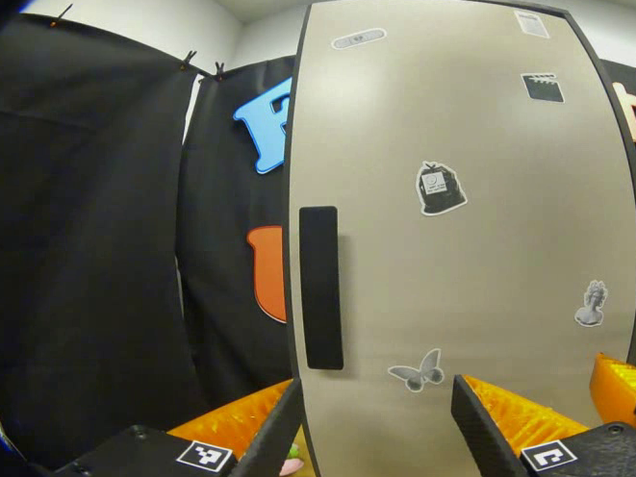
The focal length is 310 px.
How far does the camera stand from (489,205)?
0.182m

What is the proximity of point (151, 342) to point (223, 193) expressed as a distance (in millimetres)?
511

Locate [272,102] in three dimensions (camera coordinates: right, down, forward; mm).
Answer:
(-155, -458, 840)

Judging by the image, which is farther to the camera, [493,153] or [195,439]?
[493,153]

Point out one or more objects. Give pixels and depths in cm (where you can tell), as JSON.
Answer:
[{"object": "dark handle", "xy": [318, 287]}, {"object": "cabinet door", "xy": [466, 263], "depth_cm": 18.5}]

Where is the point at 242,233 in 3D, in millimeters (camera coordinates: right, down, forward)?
(-200, -16, 799)

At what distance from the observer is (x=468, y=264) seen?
0.606 ft

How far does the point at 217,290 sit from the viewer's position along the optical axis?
79.7 cm

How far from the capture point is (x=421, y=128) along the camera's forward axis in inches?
7.88

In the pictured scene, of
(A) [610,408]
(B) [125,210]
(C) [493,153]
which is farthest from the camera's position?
(B) [125,210]

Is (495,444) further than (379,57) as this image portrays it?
No

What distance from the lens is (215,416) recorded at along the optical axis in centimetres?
10.5

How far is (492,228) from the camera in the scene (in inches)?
7.10

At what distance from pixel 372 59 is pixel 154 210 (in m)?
0.768

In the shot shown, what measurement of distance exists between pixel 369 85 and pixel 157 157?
791mm

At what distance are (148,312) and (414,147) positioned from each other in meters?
0.816

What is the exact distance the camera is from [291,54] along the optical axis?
2.907 ft

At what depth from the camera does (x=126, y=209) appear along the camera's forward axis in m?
0.719
